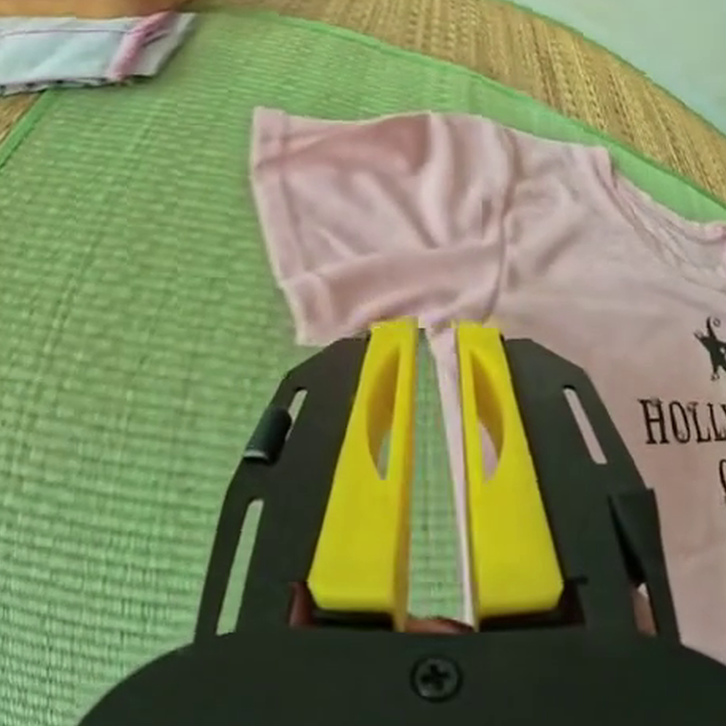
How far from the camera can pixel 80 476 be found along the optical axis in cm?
23.4

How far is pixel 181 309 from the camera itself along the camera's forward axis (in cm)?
28.6

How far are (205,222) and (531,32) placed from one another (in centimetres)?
67.1

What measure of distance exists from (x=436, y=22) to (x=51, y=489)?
68.2 centimetres

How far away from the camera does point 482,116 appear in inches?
17.78

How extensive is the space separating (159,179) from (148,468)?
0.700 ft

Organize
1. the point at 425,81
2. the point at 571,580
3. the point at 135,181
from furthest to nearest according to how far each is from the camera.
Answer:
the point at 425,81 → the point at 135,181 → the point at 571,580

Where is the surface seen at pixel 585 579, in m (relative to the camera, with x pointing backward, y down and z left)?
(-0.060, 0.035, -0.034)

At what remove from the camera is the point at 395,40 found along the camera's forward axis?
0.472 meters

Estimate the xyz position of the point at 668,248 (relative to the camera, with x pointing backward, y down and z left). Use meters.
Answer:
(-0.457, -0.142, -0.373)

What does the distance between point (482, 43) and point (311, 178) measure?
0.414 metres

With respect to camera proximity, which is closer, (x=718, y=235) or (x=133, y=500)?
(x=133, y=500)

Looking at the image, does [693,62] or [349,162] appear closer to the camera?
[349,162]

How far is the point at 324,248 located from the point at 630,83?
769 millimetres

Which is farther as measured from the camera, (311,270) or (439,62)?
(439,62)

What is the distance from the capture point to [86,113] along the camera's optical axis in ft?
1.047

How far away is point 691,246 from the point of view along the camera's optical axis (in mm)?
480

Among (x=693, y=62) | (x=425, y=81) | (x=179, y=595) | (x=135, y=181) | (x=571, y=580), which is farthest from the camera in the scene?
(x=693, y=62)

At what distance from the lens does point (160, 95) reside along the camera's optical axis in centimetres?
34.5

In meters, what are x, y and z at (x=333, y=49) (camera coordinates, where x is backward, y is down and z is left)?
(-0.426, -0.344, 0.044)

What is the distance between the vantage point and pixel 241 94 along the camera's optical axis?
1.212 ft

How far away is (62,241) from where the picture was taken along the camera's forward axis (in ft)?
0.913

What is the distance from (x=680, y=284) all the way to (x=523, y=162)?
24.1cm
